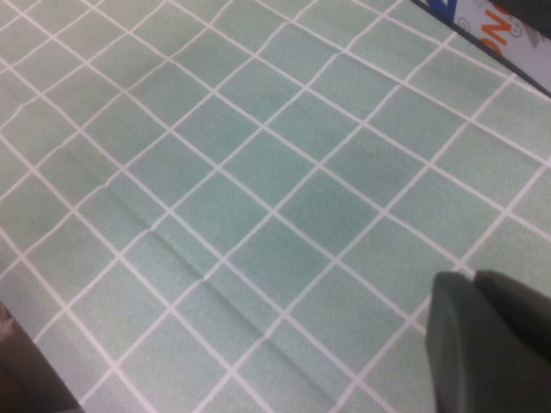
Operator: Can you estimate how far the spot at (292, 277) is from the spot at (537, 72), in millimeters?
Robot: About 186 millimeters apart.
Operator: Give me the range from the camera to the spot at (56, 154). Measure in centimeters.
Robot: Its depth is about 34.4 centimeters.
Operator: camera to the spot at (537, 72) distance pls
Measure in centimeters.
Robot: 30.5 centimeters from the camera.
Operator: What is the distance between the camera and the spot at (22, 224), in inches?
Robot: It's 12.6 inches away.
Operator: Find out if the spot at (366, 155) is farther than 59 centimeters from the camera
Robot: no
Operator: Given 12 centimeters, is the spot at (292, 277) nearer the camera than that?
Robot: no
